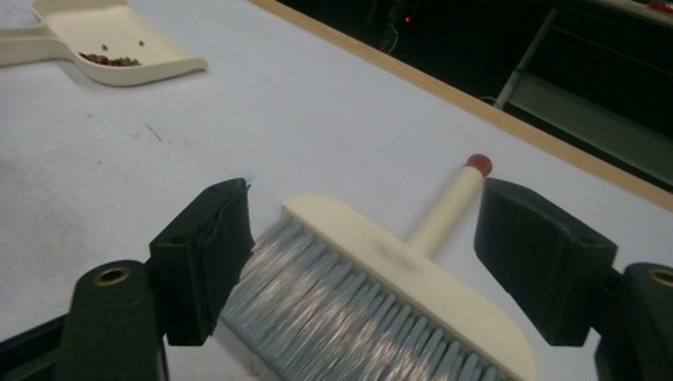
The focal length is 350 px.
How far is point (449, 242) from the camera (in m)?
0.25
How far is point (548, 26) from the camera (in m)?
1.30
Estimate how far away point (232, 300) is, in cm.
17.1
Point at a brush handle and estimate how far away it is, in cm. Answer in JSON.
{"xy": [464, 186], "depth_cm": 26.7}
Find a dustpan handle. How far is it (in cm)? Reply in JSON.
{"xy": [29, 43], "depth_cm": 29.7}
